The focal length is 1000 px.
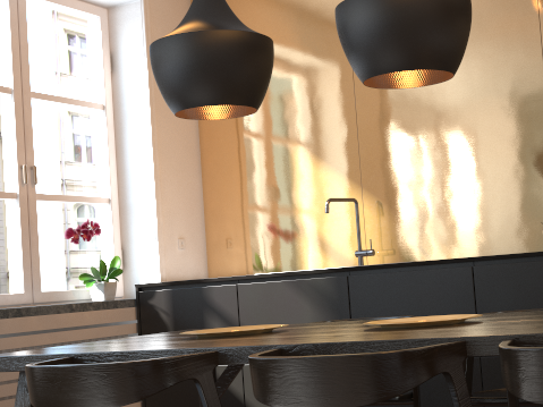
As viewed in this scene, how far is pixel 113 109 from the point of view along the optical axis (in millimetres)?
5821

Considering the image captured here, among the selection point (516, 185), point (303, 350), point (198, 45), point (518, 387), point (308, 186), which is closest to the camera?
point (518, 387)

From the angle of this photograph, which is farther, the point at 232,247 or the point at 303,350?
the point at 232,247

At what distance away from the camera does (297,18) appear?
575 centimetres

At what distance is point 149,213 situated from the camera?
18.6ft

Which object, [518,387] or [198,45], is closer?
[518,387]

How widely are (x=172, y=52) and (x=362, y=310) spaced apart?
6.34 feet

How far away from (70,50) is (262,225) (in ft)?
157

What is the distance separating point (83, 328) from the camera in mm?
5282

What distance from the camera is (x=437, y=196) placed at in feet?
17.3

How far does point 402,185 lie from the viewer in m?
5.37

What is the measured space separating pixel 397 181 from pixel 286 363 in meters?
3.30

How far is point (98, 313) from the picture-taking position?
5.15 metres

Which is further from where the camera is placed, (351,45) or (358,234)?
(358,234)

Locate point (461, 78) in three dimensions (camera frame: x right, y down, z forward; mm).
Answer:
(1000, -655, 5213)

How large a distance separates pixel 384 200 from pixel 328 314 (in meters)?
0.91

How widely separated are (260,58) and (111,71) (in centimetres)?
276

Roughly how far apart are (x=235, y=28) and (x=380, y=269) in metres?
1.82

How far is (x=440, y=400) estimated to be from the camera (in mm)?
4470

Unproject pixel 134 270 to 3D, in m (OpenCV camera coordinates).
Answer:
(-0.77, 0.38, 5.70)

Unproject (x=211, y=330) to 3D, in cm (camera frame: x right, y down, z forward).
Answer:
(-20, 43, 342)

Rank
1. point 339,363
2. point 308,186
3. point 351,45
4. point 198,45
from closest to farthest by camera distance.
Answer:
point 339,363 → point 351,45 → point 198,45 → point 308,186

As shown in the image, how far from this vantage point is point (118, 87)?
5.81 meters
